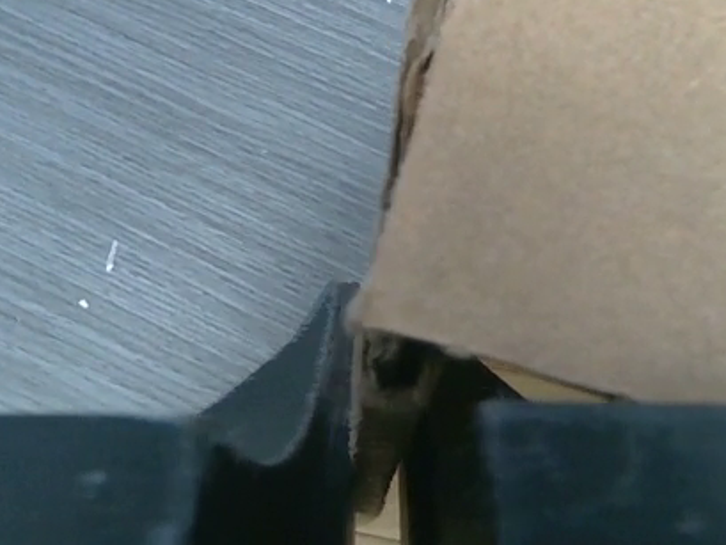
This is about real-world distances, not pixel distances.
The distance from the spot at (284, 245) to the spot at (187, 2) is 107 mm.
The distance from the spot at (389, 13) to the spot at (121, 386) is 169 mm.
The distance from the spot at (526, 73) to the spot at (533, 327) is 33 mm.
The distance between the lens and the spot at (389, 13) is 270 mm.
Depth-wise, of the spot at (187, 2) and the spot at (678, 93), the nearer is the spot at (678, 93).
